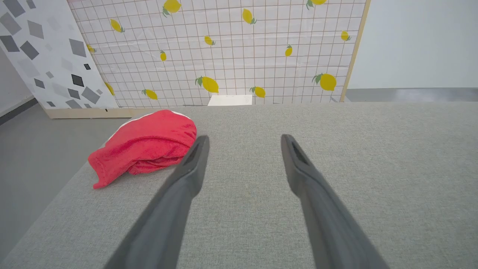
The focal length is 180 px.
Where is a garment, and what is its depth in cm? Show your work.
Location: (148, 146)
Edge pixels: (90, 163), (195, 128)
Apparent size = sqrt((195 - 90)^2 + (163 - 128)^2) = 111 px
Physical size ≈ 17.6 cm
Distance = focal length * physical size / apparent size = 180 * 17.6 / 111 = 28.5 cm
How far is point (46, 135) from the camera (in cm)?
104.9
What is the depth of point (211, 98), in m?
0.96
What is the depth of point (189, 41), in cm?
81.8
